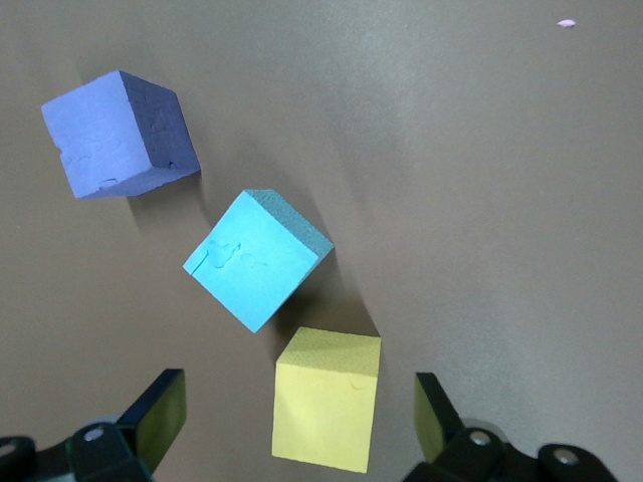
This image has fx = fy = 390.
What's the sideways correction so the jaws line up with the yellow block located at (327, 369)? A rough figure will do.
right 12 millimetres
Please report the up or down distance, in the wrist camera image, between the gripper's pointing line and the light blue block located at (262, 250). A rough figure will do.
up 54 millimetres
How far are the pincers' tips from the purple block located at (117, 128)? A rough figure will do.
183 millimetres
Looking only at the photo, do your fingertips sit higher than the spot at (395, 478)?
yes
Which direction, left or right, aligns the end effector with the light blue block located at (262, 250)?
left
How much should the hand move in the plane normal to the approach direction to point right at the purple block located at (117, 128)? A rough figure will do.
left 112 millimetres, up 125 millimetres
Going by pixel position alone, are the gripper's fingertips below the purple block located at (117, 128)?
yes
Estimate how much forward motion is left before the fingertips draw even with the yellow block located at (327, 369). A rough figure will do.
62 millimetres
